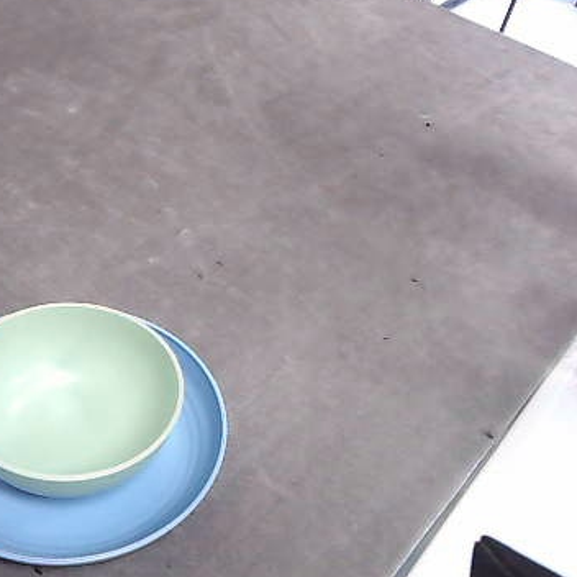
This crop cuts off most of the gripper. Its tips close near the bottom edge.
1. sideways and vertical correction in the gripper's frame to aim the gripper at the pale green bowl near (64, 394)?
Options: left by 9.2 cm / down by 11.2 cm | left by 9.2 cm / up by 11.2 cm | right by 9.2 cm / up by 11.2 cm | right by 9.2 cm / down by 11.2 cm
left by 9.2 cm / down by 11.2 cm
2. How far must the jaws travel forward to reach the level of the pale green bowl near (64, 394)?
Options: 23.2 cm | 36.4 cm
36.4 cm
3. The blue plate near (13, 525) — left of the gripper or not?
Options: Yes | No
Yes
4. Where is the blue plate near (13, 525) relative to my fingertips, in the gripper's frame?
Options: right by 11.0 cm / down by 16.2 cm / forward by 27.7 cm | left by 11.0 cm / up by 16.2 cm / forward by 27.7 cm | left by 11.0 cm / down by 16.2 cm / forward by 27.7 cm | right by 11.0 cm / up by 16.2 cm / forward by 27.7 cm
left by 11.0 cm / down by 16.2 cm / forward by 27.7 cm
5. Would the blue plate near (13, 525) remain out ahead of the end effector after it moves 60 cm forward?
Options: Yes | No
No
